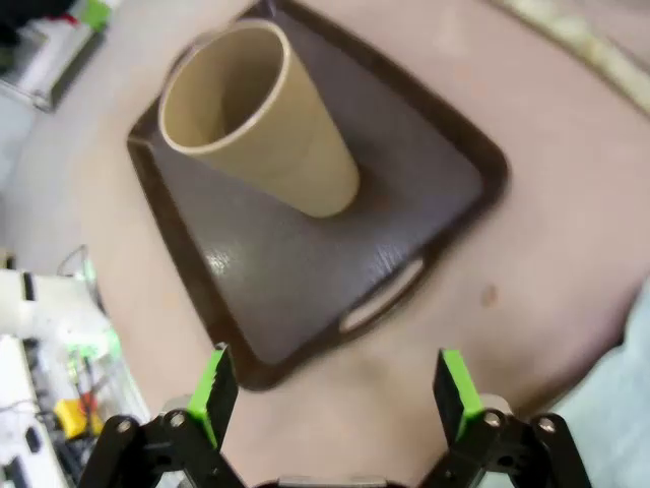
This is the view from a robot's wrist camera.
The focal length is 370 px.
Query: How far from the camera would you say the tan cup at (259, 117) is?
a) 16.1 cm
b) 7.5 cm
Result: a
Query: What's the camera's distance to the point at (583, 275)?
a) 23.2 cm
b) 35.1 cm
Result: a
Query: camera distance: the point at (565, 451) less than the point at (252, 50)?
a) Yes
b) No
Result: a
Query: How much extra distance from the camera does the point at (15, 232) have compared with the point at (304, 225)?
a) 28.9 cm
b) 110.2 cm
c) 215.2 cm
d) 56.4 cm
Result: c
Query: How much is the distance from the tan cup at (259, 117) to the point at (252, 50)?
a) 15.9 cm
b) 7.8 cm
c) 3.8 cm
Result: b
